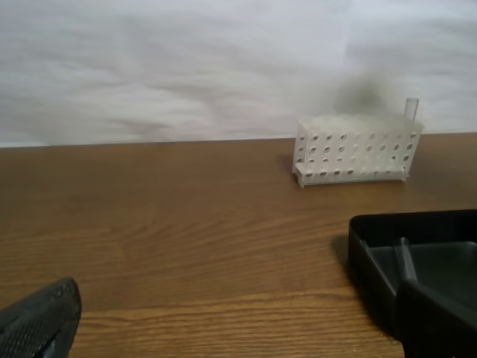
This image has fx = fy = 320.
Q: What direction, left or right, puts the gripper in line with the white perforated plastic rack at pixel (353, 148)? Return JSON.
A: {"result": "right"}
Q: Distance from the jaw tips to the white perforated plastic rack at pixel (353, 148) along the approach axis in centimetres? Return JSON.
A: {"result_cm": 38.0}
